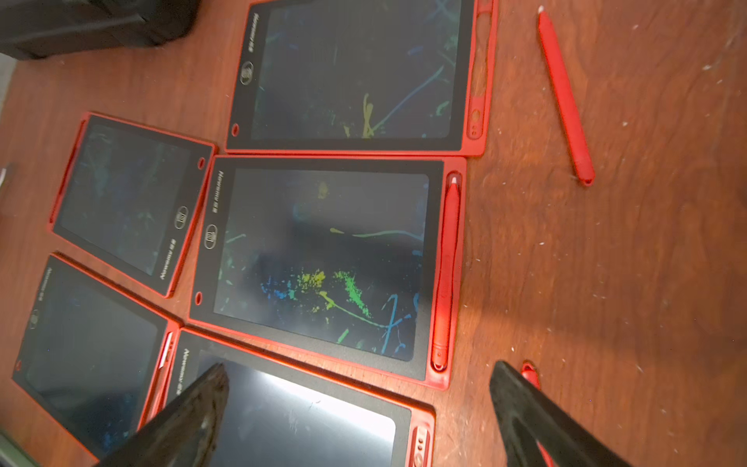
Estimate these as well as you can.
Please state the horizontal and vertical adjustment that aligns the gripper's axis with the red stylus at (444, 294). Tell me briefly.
Go 5.2 cm right and 2.3 cm down.

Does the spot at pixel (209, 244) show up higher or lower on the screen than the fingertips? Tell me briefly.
The spot at pixel (209, 244) is higher in the picture.

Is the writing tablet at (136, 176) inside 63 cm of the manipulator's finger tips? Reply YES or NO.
YES.

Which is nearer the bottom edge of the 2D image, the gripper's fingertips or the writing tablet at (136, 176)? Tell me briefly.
The gripper's fingertips are nearer the bottom of the 2D image than the writing tablet at (136, 176).

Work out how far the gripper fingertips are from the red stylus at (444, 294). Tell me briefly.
It measures 9.3 cm.

